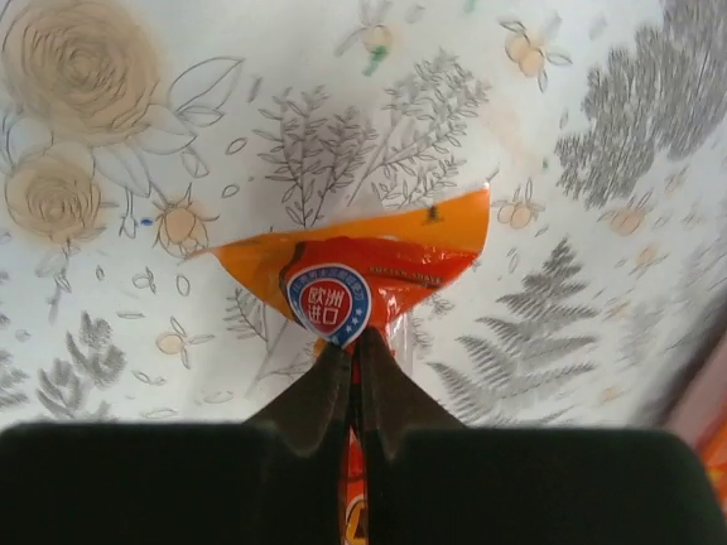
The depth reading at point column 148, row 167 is 0.157 metres.
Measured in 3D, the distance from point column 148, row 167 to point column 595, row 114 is 0.167 metres.
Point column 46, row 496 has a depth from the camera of 0.031 metres.
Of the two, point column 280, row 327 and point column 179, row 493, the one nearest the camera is point column 179, row 493.
